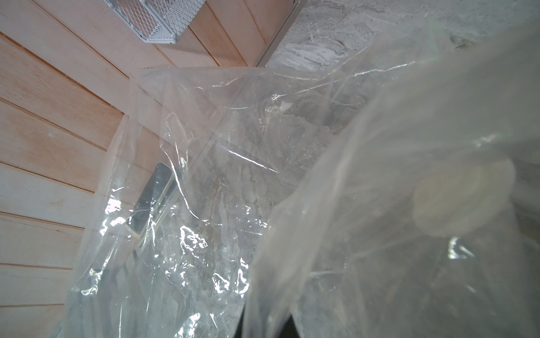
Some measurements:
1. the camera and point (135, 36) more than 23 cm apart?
Yes
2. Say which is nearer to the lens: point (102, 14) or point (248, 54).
Point (102, 14)
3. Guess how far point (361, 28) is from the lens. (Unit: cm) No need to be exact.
25 cm
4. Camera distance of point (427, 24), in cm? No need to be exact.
20 cm
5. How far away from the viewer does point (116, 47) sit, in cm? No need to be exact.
29 cm
